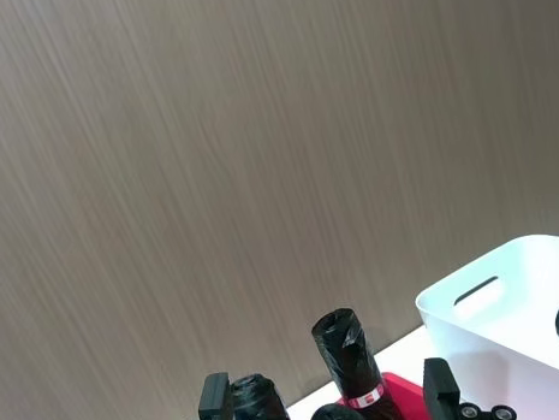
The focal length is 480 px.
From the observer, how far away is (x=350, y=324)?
40.3 centimetres

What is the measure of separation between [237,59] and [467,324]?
15.53 inches

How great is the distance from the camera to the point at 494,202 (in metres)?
0.700

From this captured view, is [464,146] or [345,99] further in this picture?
[464,146]

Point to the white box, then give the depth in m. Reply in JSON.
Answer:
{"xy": [498, 306], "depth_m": 0.549}

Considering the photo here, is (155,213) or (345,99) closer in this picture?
(155,213)

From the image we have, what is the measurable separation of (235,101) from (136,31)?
120 millimetres

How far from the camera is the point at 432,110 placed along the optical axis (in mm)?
637

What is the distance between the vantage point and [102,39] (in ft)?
1.571

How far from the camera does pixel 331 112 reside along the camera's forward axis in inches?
22.79

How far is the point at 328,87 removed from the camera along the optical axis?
57.4cm

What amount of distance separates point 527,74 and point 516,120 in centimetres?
7.3

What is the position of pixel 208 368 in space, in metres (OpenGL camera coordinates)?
(-0.081, -0.182, -0.542)

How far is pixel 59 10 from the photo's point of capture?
463 millimetres

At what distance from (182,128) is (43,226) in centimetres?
16.8

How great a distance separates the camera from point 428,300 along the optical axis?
20.06 inches

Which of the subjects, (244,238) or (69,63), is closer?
(69,63)

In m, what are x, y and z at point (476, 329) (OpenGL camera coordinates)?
(0.229, -0.138, -0.532)
